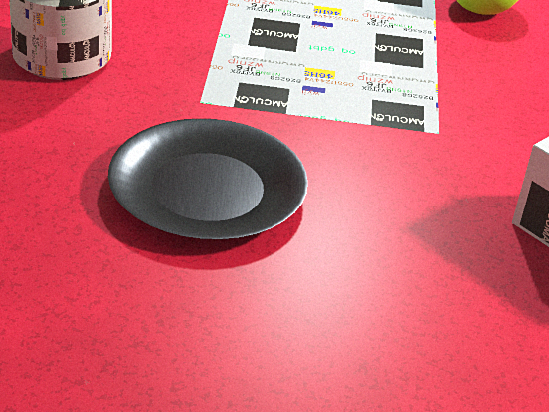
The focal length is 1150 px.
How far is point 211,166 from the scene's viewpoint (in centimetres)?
92.5

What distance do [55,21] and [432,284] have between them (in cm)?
38.9

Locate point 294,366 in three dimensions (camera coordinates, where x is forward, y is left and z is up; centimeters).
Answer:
(76.7, -1.4, -10.6)

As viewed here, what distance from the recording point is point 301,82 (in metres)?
1.044

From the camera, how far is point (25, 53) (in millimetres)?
998

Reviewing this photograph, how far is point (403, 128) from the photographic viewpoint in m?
1.000

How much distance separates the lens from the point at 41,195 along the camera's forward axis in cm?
88.4

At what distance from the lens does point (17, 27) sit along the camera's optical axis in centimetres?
99.0

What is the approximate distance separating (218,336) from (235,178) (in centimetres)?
17.4

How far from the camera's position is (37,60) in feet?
3.266

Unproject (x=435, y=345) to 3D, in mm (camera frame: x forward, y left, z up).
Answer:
(794, -111, -96)

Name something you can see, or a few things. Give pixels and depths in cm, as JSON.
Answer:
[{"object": "plate", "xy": [208, 179], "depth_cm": 91.2}]

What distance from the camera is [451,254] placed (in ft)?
2.859
